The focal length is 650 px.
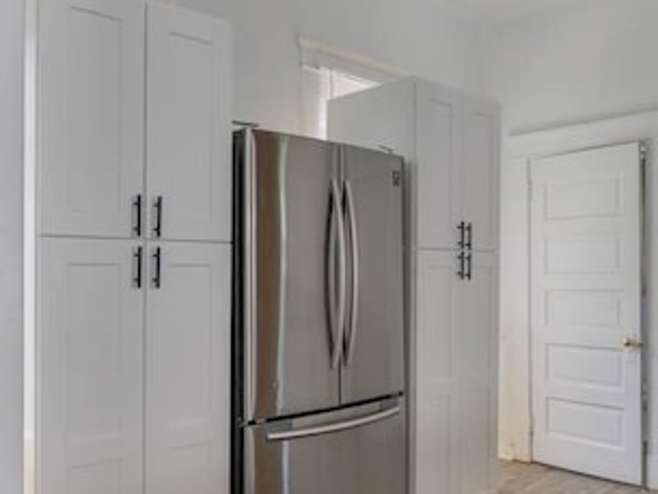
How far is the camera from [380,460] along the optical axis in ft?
9.34

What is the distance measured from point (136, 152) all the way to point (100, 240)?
0.33m

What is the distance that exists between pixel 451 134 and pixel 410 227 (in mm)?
555

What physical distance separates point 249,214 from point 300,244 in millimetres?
253

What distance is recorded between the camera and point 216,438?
2372 millimetres

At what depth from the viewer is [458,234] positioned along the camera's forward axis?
3329mm

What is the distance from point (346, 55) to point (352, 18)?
0.25 metres

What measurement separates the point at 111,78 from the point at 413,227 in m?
1.53

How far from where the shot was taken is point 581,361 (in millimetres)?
4256

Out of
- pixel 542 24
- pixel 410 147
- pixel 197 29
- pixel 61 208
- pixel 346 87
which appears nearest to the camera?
pixel 61 208

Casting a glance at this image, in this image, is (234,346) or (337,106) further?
(337,106)

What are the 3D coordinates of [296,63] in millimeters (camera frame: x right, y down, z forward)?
(-172, -969, 3548)

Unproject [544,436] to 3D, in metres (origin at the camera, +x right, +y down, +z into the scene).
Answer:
(1.49, 1.31, 4.43)

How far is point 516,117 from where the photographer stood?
4738mm

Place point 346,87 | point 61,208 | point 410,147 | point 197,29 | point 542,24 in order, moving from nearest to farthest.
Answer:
point 61,208 → point 197,29 → point 410,147 → point 346,87 → point 542,24

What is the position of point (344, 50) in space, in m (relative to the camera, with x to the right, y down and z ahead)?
(0.09, -1.11, 3.80)

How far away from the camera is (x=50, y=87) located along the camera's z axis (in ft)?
6.70

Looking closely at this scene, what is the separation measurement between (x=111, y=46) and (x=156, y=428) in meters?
1.28

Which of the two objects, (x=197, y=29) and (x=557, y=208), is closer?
(x=197, y=29)

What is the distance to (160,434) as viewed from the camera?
7.27 ft

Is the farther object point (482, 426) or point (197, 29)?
point (482, 426)

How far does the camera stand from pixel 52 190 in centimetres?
201

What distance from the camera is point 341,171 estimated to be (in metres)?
2.74
